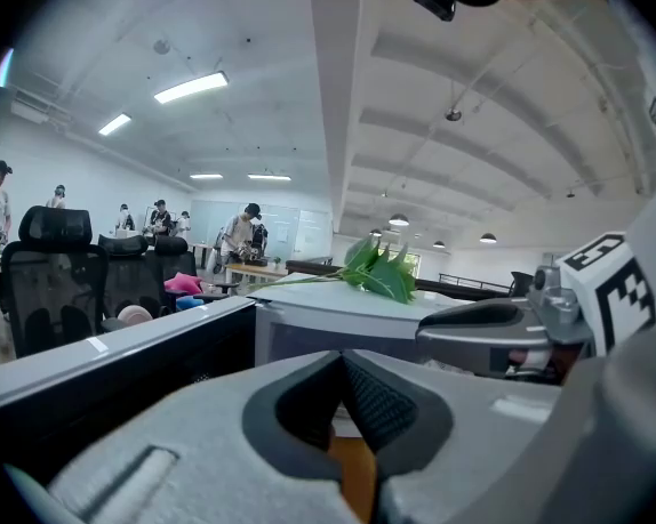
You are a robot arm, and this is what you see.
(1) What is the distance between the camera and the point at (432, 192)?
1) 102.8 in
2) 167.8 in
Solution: 2) 167.8 in
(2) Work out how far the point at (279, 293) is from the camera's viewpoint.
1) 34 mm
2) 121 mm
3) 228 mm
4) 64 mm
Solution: 3) 228 mm
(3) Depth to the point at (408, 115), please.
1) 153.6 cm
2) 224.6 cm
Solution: 2) 224.6 cm
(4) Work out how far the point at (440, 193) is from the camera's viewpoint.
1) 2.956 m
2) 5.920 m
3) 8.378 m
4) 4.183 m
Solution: 4) 4.183 m
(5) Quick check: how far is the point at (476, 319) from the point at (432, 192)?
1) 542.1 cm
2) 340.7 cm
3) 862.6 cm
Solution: 1) 542.1 cm
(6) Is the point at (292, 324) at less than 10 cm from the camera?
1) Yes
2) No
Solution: 2) No
